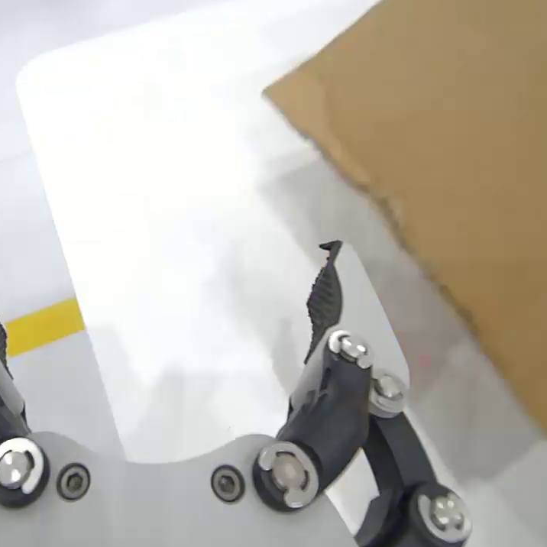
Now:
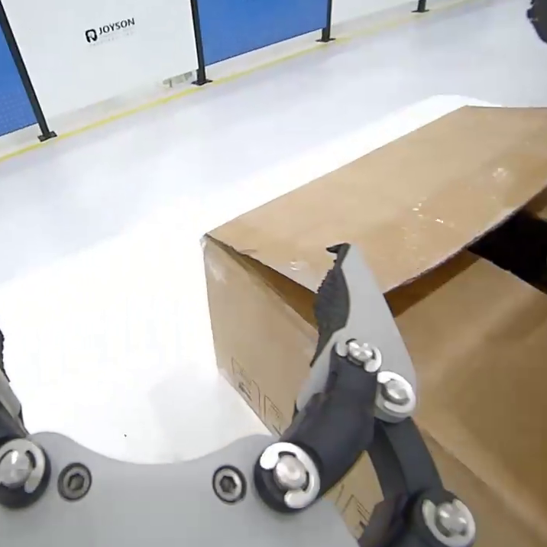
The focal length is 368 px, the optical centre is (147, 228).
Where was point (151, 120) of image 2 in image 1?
out of view
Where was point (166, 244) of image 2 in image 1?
[267, 23]
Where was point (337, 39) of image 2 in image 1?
out of view
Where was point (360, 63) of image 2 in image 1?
out of view
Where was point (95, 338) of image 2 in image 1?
[191, 106]
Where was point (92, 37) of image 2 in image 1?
out of view
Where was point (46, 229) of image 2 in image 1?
[62, 47]
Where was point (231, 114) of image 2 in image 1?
out of view
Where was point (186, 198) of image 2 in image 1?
[223, 31]
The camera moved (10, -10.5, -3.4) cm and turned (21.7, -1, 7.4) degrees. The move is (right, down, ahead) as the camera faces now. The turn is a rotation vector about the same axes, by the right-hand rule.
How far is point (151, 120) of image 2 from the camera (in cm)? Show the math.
In image 1: out of view, so can't triangulate
Estimated depth ≈ 272.7 cm
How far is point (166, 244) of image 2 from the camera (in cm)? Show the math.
In image 1: (267, 23)
Lens distortion: small
With the camera's turn undone = (267, 23) rotated by (-21.7, 1, -7.4) degrees = (243, 167)
Parallax in x = 243 - 166 = 77 px
Pixels from centre = 243 - 147 = 96 px
Depth = (focal length * move right - pixels from centre * move ahead) / parallax = (368 * 10 - 96 * (-3.4)) / 77 = (3680 - (-326.4)) / 77 = 4006.4 / 77 = 52.0 cm
